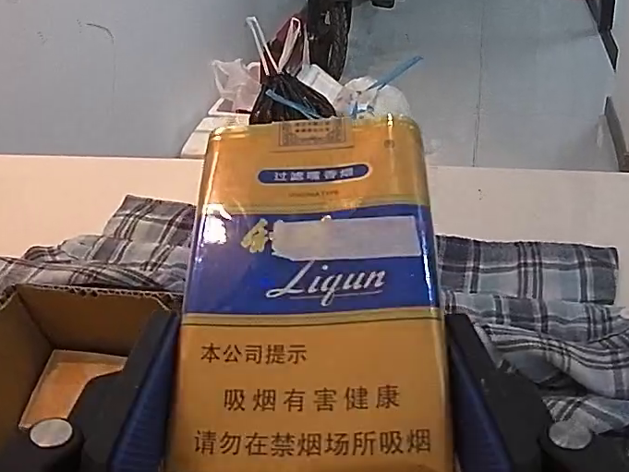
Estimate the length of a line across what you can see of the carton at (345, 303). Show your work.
True size: about 5.0 cm
Opposite edges: (184, 309), (437, 300)
Size in the image = sqrt((437 - 184)^2 + (309 - 300)^2) = 253 px
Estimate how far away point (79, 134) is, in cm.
116.7
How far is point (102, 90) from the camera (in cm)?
123.6
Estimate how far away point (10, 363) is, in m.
0.24
